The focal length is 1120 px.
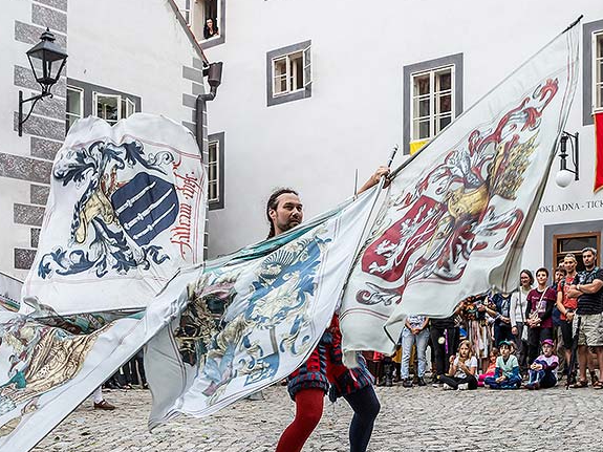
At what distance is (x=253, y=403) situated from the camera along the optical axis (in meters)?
13.2

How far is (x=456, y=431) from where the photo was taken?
9.94m

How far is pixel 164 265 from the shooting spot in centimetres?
673

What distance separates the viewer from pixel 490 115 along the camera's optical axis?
19.1ft

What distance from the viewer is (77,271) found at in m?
6.63

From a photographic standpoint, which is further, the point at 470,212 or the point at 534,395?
the point at 534,395

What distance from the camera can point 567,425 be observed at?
395 inches

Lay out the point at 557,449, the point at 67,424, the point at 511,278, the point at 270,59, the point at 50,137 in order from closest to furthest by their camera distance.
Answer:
the point at 511,278 → the point at 557,449 → the point at 67,424 → the point at 50,137 → the point at 270,59

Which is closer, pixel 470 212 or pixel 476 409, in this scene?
pixel 470 212

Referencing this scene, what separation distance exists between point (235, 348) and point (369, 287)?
2.47 ft

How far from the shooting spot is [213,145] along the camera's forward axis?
26.4 metres

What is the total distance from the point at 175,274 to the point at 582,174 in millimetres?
14148

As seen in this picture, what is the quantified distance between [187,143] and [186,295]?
140 cm

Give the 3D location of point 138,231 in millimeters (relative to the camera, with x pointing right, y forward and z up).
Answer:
(-980, 6781, -32)

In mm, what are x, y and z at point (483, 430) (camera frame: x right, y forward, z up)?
(1617, 9960, -1812)

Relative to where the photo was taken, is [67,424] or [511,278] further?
[67,424]

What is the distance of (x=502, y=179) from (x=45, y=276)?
2764 millimetres

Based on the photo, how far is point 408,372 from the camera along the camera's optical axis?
16688 millimetres

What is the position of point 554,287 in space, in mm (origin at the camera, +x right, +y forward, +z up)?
(3402, 15124, -833)

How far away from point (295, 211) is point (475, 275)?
1317mm

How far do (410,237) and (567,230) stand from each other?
14274mm

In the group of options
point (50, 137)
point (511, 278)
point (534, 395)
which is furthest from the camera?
point (50, 137)

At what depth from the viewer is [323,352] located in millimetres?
6056
